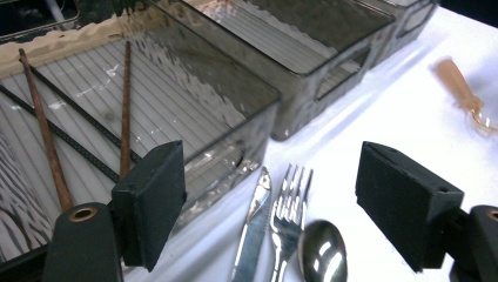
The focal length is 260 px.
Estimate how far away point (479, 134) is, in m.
0.268
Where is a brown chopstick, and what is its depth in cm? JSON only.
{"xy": [61, 186], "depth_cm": 18.7}
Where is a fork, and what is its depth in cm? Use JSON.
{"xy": [289, 205], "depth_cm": 19.9}
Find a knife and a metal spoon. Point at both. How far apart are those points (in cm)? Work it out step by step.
Knife: pixel (258, 215), depth ~ 19.0 cm
Metal spoon: pixel (321, 246), depth ~ 16.3 cm
Difference across the image ~ 4.1 cm
Depth difference = 19.0 - 16.3 = 2.7 cm
Distance = sqrt(difference across the image**2 + depth difference**2) = sqrt(4.1**2 + 2.7**2) = 4.9 cm
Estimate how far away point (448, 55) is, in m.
0.360
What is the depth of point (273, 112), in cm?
16.2
